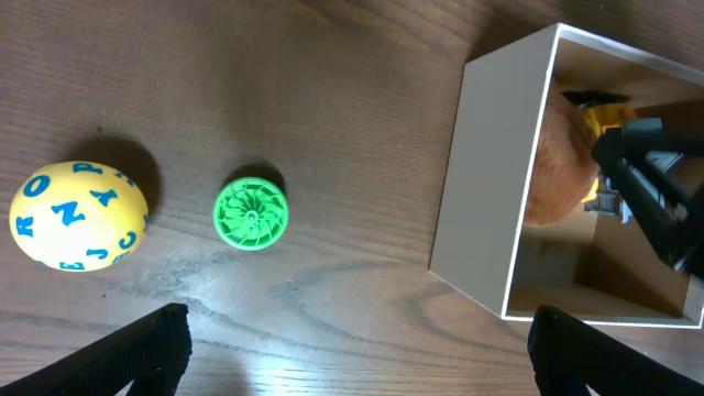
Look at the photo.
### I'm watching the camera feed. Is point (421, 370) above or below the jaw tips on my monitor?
below

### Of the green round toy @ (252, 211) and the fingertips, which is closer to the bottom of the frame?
the fingertips

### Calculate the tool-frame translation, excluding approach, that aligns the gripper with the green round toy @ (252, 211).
left 7.1 centimeters, down 4.5 centimeters

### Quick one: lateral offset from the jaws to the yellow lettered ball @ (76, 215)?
left 14.7 centimeters

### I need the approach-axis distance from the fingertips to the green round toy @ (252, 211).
14.9 centimeters

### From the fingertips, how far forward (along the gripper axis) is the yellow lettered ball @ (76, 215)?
9.4 centimeters

